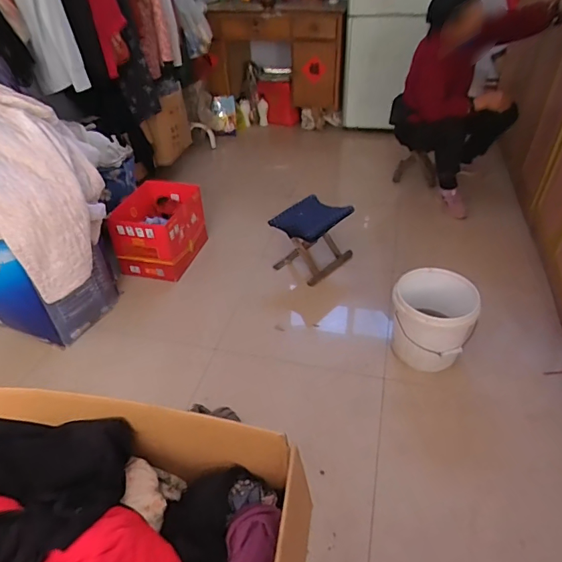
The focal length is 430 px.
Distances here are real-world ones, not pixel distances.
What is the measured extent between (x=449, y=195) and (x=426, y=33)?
71.5 cm

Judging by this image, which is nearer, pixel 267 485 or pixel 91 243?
pixel 267 485

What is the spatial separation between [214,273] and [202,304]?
148 mm

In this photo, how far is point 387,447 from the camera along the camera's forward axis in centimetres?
119.0

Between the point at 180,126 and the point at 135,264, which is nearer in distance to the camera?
the point at 135,264

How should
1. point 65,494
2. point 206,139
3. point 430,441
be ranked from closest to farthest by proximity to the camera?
1. point 65,494
2. point 430,441
3. point 206,139

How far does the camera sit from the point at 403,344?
1.353 m

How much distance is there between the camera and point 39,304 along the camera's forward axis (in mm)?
1364

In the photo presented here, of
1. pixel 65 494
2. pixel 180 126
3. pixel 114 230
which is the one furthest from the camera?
pixel 180 126

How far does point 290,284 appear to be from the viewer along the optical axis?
69.05 inches

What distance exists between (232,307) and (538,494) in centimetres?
111.4

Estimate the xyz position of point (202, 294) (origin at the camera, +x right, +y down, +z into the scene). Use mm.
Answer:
(-312, 54, 1721)

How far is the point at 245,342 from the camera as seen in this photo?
153.8cm

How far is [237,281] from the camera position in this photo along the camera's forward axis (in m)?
1.758

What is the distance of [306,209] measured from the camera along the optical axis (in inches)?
66.27

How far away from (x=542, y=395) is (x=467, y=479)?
38.2 cm

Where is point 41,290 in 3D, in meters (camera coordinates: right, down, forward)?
(-0.748, 0.028, 1.356)

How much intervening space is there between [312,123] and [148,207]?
1406mm

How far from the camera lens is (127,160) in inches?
71.65

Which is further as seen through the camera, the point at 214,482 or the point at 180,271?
the point at 180,271

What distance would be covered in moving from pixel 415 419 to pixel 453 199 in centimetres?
117.5

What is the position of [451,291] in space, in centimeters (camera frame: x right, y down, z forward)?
(52.5, 3.2, 133.3)

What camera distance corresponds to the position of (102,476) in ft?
1.668
